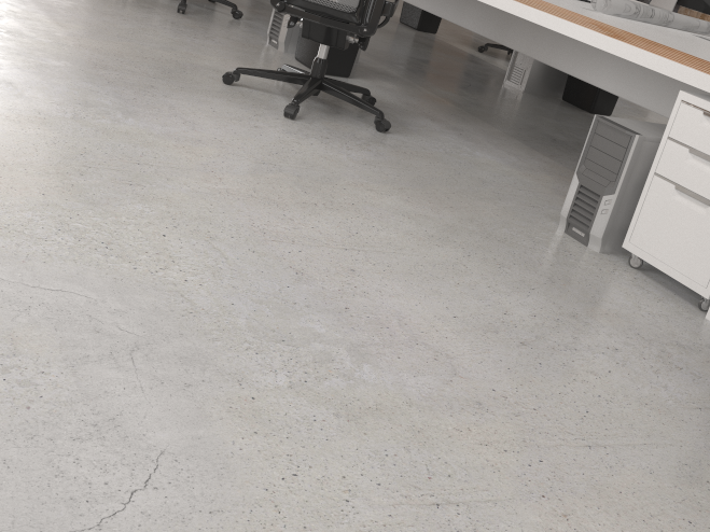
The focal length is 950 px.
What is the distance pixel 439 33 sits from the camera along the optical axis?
7894 millimetres

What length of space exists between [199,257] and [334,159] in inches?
49.2

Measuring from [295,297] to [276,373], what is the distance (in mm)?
392

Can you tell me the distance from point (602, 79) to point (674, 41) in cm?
106

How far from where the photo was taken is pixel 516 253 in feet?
10.5

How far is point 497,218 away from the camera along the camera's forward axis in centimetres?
351

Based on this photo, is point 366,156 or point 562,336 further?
point 366,156

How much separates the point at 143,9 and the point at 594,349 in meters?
3.77

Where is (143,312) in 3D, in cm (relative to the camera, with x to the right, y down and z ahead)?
(-47, 10, 215)

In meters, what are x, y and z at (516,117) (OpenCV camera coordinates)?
(0.92, -0.84, 5.38)

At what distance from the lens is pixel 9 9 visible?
4.52 meters

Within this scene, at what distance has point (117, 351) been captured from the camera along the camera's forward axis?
1976 mm

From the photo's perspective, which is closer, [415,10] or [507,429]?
[507,429]

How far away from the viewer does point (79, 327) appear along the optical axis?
2020 mm

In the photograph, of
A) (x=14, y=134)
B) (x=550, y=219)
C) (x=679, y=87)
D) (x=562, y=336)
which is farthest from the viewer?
(x=679, y=87)

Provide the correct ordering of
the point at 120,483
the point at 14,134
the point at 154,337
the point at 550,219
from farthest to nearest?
the point at 550,219 → the point at 14,134 → the point at 154,337 → the point at 120,483

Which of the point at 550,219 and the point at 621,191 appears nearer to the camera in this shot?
the point at 621,191

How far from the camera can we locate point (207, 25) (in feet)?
18.0

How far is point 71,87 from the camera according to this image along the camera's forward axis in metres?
3.59

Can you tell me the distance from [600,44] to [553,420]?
176 centimetres

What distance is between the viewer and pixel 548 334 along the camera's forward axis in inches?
104

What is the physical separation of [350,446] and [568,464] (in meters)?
0.48

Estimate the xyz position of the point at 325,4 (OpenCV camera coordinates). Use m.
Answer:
(-0.12, -1.10, 3.96)
